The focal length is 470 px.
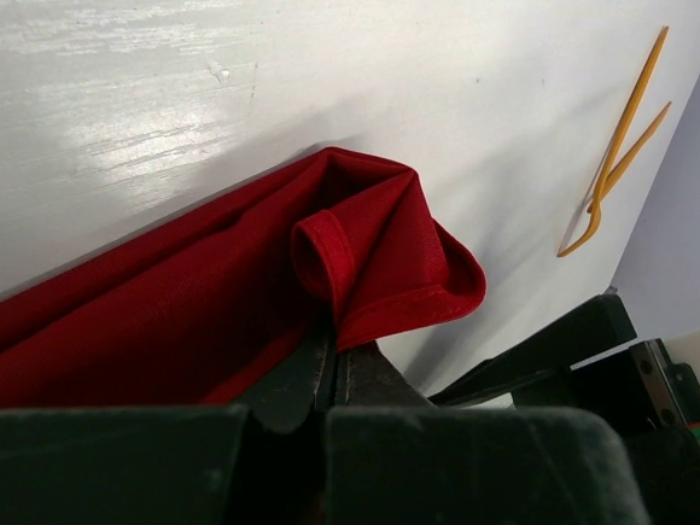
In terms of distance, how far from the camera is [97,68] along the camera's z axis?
0.08m

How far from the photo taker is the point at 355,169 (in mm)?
130

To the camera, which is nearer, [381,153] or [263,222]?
[263,222]

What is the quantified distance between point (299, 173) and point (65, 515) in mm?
103

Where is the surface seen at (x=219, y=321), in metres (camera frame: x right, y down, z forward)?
(-0.032, 0.014, 0.115)

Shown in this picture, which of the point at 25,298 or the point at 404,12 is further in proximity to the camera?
the point at 404,12

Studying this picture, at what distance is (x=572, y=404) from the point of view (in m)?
0.22

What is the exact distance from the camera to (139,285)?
0.10 metres

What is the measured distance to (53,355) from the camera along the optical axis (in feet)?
0.28

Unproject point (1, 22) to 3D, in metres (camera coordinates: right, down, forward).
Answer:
(-0.051, -0.035, 0.071)

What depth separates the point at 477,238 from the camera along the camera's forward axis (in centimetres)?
24.0

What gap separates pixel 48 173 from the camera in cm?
8.4

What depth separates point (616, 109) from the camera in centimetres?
32.6

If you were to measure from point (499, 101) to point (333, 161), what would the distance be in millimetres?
102

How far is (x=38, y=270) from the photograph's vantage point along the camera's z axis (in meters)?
0.09

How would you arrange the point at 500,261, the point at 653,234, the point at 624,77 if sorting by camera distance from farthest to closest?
the point at 653,234, the point at 624,77, the point at 500,261

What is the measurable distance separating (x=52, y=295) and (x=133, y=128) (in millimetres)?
35

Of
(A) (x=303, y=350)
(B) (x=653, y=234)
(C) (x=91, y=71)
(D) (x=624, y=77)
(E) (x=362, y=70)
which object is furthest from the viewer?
(B) (x=653, y=234)

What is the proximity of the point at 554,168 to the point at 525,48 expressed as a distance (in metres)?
0.11

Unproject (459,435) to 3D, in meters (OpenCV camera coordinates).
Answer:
(0.008, 0.012, 0.032)

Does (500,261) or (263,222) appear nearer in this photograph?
(263,222)

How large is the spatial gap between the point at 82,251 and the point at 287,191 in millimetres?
48

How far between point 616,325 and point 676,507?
0.230 feet
